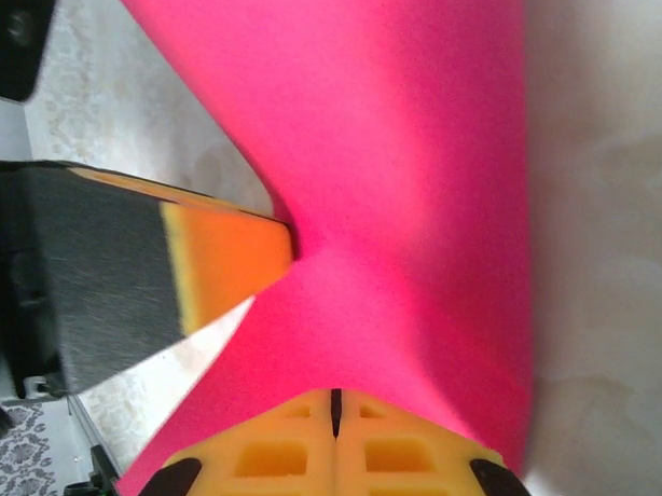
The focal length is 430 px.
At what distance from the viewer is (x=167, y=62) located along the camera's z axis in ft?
0.617

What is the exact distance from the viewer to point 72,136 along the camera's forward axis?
358 millimetres

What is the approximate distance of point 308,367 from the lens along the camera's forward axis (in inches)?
5.42

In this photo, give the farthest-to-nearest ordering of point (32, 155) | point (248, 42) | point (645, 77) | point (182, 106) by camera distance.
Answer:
1. point (32, 155)
2. point (182, 106)
3. point (248, 42)
4. point (645, 77)

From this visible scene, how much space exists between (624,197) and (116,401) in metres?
0.428

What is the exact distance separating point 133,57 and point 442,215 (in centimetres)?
20.5

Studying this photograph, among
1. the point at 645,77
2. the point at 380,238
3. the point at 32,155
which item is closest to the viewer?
the point at 645,77

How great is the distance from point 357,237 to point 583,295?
55 millimetres

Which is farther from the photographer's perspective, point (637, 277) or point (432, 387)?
point (432, 387)

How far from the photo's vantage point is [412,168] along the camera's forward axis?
0.095 metres

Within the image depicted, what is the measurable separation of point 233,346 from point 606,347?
131 mm

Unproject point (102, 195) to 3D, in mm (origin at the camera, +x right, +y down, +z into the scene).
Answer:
(-55, -13, 103)

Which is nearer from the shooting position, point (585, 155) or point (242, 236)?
point (585, 155)

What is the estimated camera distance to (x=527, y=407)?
0.083m

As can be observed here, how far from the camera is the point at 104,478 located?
0.450 meters

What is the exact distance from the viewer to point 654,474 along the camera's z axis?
68mm

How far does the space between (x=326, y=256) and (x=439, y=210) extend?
0.141 feet

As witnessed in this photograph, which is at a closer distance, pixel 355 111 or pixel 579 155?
pixel 579 155

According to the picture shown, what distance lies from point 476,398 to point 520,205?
4.2 centimetres

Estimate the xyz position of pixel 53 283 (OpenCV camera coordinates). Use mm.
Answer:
(-69, 9, 106)

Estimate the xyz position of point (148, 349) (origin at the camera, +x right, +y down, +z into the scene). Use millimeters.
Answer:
(-48, 27, 110)

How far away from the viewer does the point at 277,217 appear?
0.141m

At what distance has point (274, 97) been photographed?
0.434 ft
